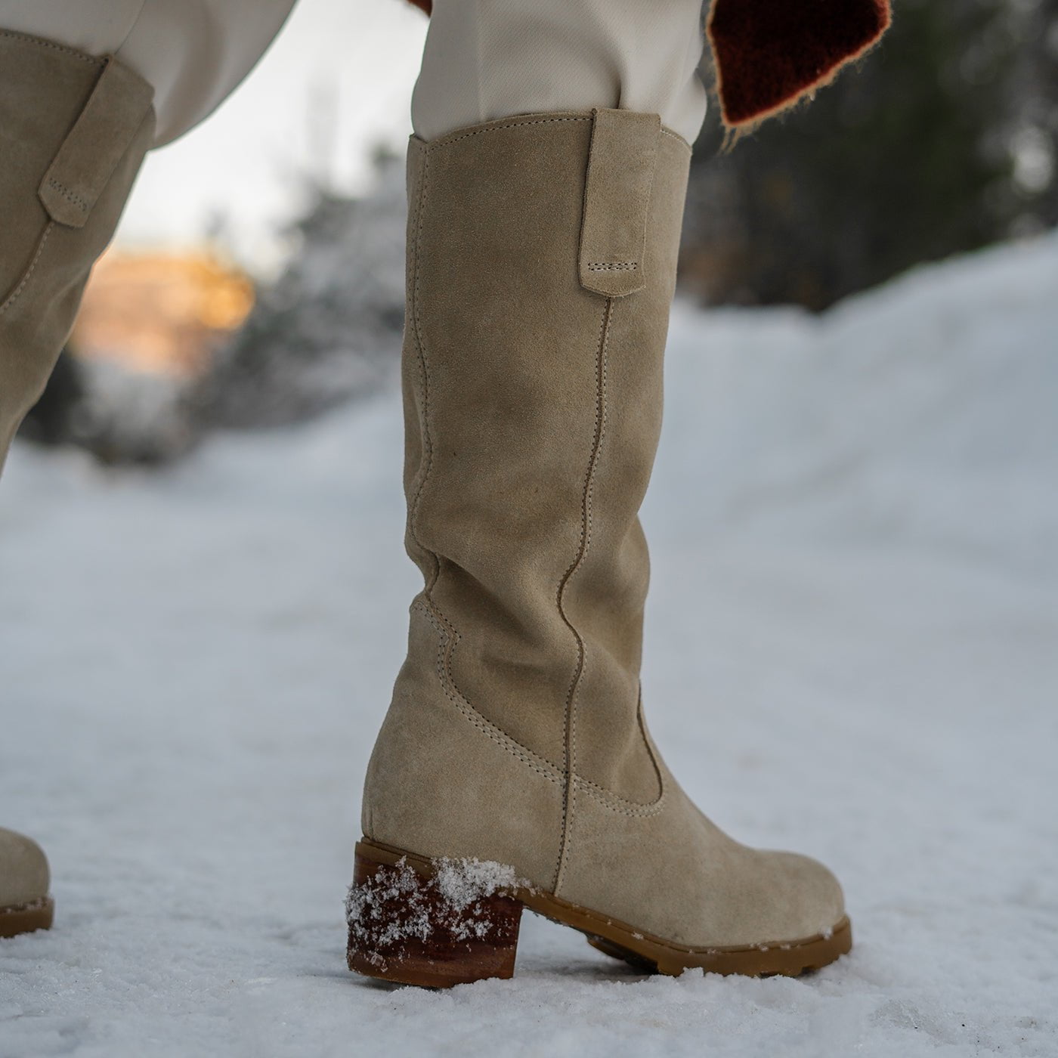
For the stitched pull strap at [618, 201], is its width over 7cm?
No.

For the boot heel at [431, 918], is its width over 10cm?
No.

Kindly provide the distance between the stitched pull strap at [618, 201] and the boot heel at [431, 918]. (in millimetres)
387mm.

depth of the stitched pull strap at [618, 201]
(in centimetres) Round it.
87cm.

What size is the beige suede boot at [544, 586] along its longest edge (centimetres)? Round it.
43cm.

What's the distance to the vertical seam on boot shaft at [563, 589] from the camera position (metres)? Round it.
0.91m.

